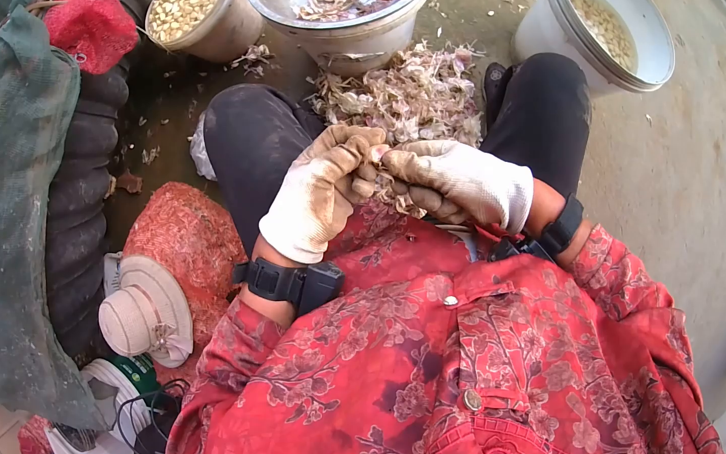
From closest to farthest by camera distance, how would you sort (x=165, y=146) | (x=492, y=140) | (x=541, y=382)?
(x=541, y=382) < (x=492, y=140) < (x=165, y=146)

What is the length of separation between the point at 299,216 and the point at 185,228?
0.541 metres

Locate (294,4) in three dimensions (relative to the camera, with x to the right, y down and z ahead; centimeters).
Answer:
(-12.7, -43.9, 48.2)

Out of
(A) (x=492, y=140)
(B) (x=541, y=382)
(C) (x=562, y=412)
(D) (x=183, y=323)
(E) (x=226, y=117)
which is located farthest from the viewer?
(D) (x=183, y=323)

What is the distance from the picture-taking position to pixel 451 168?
254 millimetres

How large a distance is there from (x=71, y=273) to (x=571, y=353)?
931 mm

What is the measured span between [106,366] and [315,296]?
0.882 metres

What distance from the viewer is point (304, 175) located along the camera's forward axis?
277mm

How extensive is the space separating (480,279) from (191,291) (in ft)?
2.208

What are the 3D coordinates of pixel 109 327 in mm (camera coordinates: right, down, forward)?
(-578, 212, 505)

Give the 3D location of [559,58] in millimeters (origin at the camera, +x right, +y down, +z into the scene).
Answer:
(243, -217, 289)

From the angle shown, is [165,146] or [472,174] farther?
[165,146]

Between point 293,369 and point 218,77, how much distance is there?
35.29 inches

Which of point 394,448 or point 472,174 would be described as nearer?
point 394,448

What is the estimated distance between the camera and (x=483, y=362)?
0.153 meters

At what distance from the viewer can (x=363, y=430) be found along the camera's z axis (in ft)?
0.464

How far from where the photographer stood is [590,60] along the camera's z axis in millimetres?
401

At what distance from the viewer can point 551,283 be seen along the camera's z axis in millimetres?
208

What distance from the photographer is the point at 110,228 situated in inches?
35.69

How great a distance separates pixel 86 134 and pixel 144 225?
0.962 ft

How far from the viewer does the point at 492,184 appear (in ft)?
0.794

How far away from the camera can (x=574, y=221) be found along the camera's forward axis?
0.229 m

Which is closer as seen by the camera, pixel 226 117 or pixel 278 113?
pixel 226 117
